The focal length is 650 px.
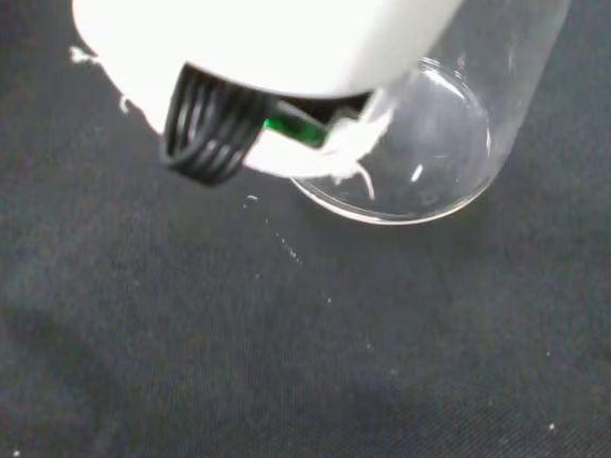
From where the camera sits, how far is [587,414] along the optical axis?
133 mm

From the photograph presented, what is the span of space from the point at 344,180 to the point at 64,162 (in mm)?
75

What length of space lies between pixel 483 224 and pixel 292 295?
5.3cm

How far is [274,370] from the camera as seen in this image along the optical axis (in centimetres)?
13.8

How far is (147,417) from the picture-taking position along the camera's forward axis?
131 mm

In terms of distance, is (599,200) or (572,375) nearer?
(572,375)

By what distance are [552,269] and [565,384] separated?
1.21 inches

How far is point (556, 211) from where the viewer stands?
0.170m

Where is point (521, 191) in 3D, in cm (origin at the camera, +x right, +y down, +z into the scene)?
(5.7, -1.0, 17.4)

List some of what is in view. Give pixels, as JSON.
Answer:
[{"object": "beaker", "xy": [442, 122]}]

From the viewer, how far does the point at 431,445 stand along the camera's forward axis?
12.8 cm

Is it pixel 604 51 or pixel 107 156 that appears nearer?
pixel 107 156

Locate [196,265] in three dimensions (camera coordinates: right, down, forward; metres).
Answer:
(-0.026, 0.009, 0.156)

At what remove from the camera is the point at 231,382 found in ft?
0.447

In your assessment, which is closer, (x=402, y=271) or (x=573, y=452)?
(x=573, y=452)

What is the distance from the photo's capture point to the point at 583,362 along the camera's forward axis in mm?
141

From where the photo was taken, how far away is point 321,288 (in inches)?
5.99

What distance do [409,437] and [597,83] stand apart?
0.136 meters
